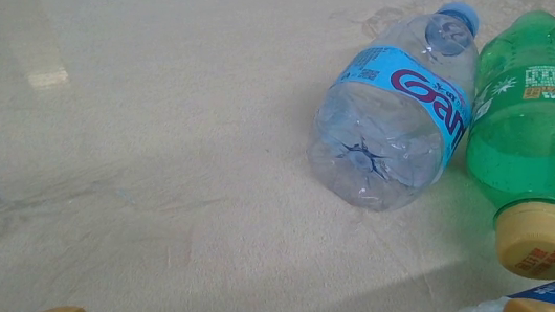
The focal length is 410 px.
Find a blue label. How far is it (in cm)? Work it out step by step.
Position in the image: (386, 68)
Edge pixels: (359, 54), (462, 135)
Apparent span = √((462 - 359)² + (135 - 54)²) = 131 px
Real span ≈ 6.6 cm
Depth = focal length × real span / apparent span = 410 × 6.6 / 131 = 20.7 cm
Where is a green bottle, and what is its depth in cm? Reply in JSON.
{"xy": [541, 150], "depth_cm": 17.1}
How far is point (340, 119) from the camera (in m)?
0.187
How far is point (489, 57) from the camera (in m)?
0.235
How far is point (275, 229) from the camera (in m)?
0.194
